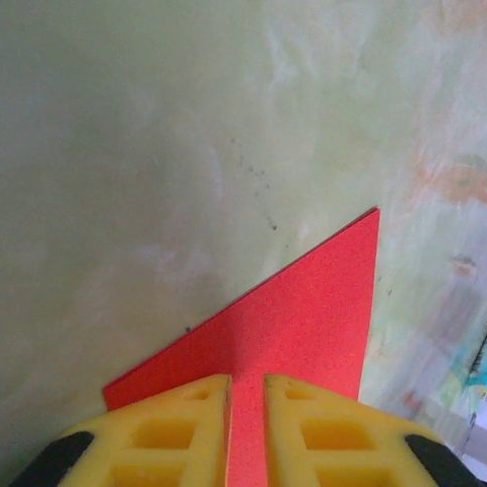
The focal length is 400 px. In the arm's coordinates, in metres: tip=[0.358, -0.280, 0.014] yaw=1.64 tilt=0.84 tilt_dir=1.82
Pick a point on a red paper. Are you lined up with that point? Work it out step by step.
Red paper: pixel (300, 325)
Where the gripper would land if lowered straight down: (240, 364)
Error right in the image ≈ 0.024 m
Error up in the image ≈ 0.000 m
Image right, in the arm's axes = (cos(yaw), sin(yaw)) = (cos(1.64), sin(1.64)) = (-0.069, 0.998)
Image up, in the arm's axes = (-sin(yaw), cos(yaw)) = (-0.998, -0.069)
Move = error right * image right + error up * image up = 0.024 * (-0.069, 0.998) + 0.000 * (-0.998, -0.069) = (-0.002, 0.024) m
Target = tip + move = (0.358, -0.280) + (-0.002, 0.024) = (0.356, -0.256) m
Distance to move = sqrt((-0.002)^2 + 0.024^2) = 0.024 m
Lined up (within 0.02 m)? 0.024 >= 0.02, so no
